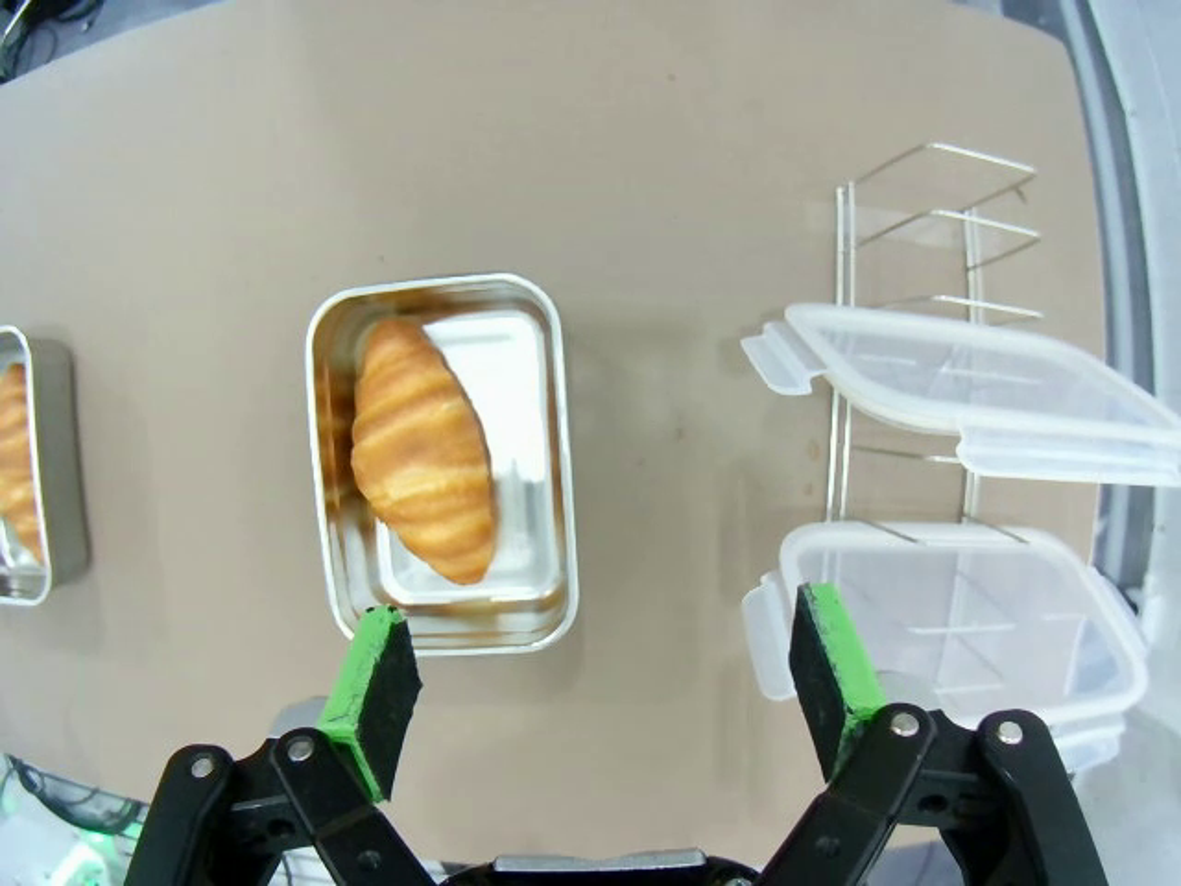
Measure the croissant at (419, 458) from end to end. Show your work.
Actual size ≈ 14.0 cm
Endpoints: (392, 319), (443, 576)
Size in pixels = √((443 - 392)² + (576 - 319)²) = 262 px
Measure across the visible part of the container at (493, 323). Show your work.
Actual size ≈ 19.6 cm
Endpoints: (428, 282), (454, 654)
Size in pixels = √((454 - 428)² + (654 - 282)²) = 373 px
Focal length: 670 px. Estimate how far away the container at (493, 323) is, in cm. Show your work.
Distance = focal length × actual size / size in pixels = 670 × 19.6 / 373 = 35.2 cm
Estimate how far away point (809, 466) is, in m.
0.372
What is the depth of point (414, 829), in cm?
39.8
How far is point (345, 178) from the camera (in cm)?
35.5
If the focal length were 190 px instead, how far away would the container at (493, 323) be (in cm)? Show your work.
Distance = focal length × actual size / size in pixels = 190 × 19.6 / 373 = 10.0 cm
